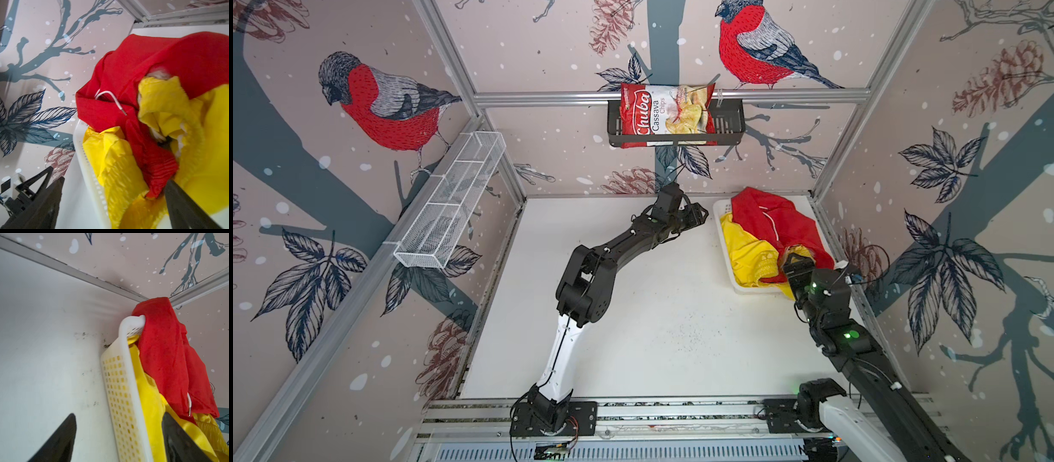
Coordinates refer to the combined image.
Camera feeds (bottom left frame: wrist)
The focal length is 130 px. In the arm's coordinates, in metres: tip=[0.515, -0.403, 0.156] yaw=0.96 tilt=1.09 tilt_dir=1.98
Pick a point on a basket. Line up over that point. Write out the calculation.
Basket: at (122, 372)
Going straight down, the gripper lands at: (48, 411)
Offset right in the image ≈ 0.064 m
Offset up in the image ≈ 0.048 m
Image right, in the arm's axes = (cos(yaw), sin(yaw)) = (cos(0.96), sin(0.96)) = (0.574, 0.819)
Image up, in the arm's axes = (-sin(yaw), cos(yaw)) = (-0.819, 0.574)
Move = offset right × image right + offset up × image up = 0.064 × (0.574, 0.819) + 0.048 × (-0.819, 0.574) = (-0.003, 0.080) m
New position = tip + move = (0.515, -0.403) + (-0.003, 0.080) = (0.512, -0.323) m
Length of the move = √((-0.003)² + 0.080²) = 0.080 m
Already lined up (within 0.02 m)? 0.080 ≥ 0.02, so no
